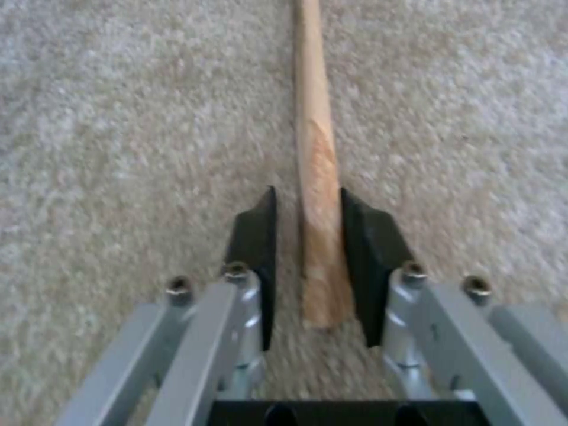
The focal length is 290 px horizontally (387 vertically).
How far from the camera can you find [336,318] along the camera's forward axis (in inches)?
4.23

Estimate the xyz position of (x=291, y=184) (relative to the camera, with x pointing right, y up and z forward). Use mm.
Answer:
(3, 10, 133)

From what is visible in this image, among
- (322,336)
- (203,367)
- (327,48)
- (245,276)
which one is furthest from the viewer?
(327,48)

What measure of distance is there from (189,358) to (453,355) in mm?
56

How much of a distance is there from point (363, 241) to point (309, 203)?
0.028 m

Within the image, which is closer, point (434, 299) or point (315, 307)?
point (434, 299)

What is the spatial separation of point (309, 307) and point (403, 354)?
0.036 meters

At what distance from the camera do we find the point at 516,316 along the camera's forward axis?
0.067 metres

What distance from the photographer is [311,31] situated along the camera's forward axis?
0.154m

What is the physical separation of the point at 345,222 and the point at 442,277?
0.046 m

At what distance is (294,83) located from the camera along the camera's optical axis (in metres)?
0.157

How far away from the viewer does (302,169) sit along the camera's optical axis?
0.122 meters

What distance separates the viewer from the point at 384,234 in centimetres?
9.1

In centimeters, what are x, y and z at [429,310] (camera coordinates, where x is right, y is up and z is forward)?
(3.5, -1.8, 7.0)

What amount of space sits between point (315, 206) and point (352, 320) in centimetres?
3.6

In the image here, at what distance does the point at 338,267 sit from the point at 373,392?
0.115 ft

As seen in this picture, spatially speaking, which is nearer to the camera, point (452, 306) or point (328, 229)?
point (452, 306)

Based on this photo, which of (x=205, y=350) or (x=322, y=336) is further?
(x=322, y=336)

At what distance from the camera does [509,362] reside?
0.054m

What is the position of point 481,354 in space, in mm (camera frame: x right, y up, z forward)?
(38, -21, 55)

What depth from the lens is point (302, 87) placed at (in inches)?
5.46

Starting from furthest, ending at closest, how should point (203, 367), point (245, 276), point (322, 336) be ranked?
point (322, 336) → point (245, 276) → point (203, 367)

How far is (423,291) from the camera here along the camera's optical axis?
0.072 metres
